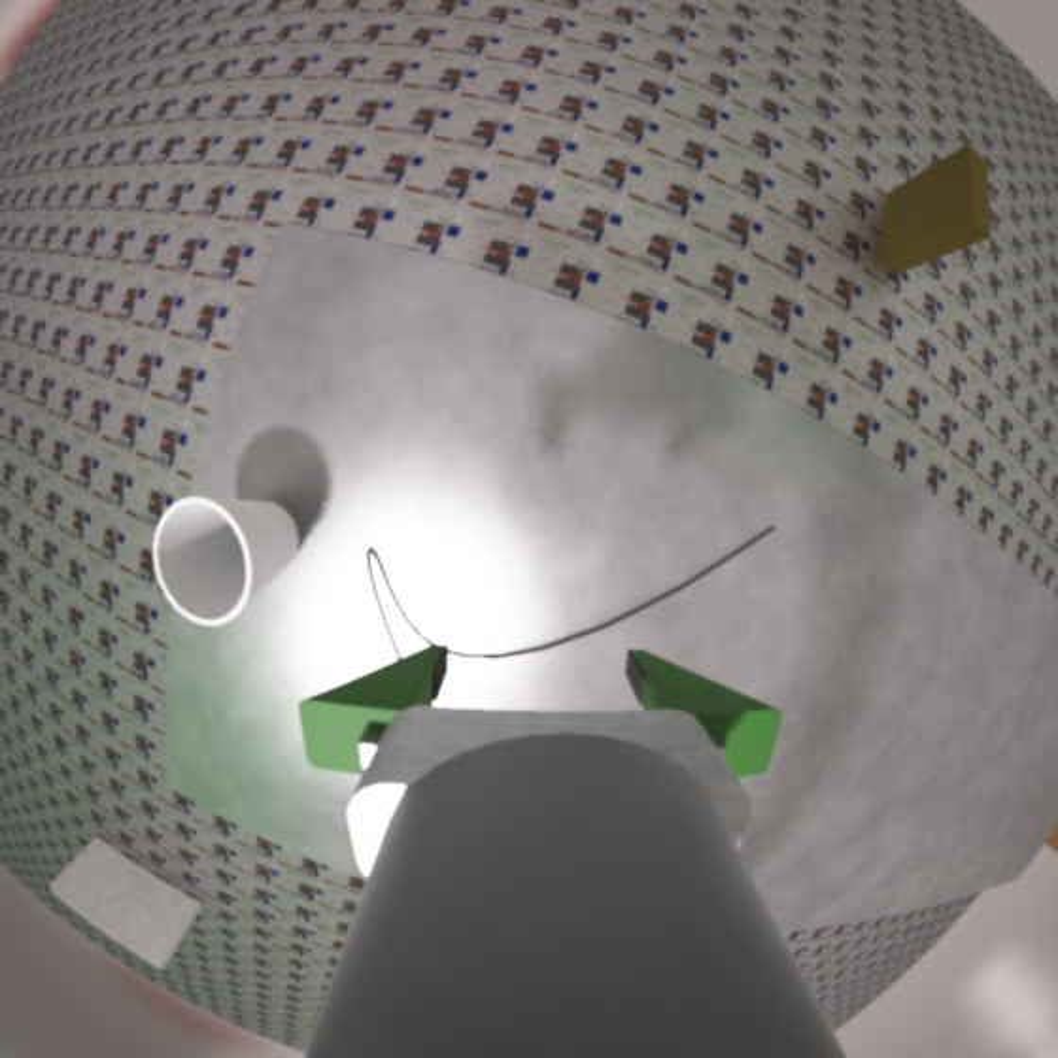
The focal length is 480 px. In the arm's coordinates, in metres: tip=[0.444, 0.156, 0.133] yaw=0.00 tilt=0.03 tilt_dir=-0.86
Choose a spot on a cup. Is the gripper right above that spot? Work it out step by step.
Cup: at (216, 554)
Going straight down, the gripper lands at: (526, 561)
Gap right in the picture ≈ -0.224 m
Gap up in the picture ≈ 0.002 m
Picture right, in the arm's axes = (cos(yaw), sin(yaw)) = (cos(0.00), sin(0.00)) = (1.000, 0.000)
Picture up, in the arm's axes = (-sin(yaw), cos(yaw)) = (0.000, 1.000)
Move = gap right * picture right + gap up * picture up = -0.224 * (1.000, 0.000) + 0.002 * (0.000, 1.000) = (-0.224, 0.002) m
Target = tip + move = (0.444, 0.156) + (-0.224, 0.002) = (0.220, 0.158) m
Distance to move = sqrt((-0.224)^2 + 0.002^2) = 0.224 m
Lined up (within 0.02 m)? 0.224 >= 0.02, so no
